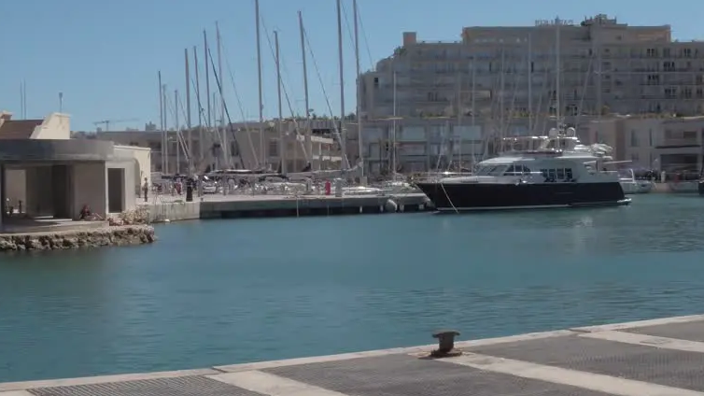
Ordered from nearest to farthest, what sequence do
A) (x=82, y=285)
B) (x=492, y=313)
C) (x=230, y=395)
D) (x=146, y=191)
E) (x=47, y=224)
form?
1. (x=230, y=395)
2. (x=492, y=313)
3. (x=82, y=285)
4. (x=47, y=224)
5. (x=146, y=191)

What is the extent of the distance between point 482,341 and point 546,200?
62807 mm

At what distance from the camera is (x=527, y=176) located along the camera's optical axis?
75.4 metres

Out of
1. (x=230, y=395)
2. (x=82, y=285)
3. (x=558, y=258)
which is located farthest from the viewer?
(x=558, y=258)

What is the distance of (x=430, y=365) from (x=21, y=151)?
34177mm

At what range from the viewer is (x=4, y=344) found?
21.5 meters

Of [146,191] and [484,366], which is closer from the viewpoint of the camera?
[484,366]

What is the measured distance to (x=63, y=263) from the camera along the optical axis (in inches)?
1509

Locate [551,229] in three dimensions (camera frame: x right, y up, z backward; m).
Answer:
(9.80, -1.53, -57.50)

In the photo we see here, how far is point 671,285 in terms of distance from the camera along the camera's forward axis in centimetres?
3026

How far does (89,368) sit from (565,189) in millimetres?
60886

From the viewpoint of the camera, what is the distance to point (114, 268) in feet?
122

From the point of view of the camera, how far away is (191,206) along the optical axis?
228 feet

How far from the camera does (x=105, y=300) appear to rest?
2840cm

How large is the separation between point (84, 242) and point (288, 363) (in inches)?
1330

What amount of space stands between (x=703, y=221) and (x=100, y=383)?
5393cm

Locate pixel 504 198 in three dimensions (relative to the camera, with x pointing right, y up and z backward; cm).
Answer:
(975, -2, -7447)

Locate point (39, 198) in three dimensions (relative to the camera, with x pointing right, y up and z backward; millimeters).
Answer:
(-15106, -31, -55394)

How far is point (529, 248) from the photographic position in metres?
44.8

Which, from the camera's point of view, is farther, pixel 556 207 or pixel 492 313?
pixel 556 207

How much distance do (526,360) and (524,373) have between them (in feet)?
2.52

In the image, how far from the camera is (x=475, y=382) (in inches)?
439

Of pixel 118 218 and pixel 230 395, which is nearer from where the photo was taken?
pixel 230 395
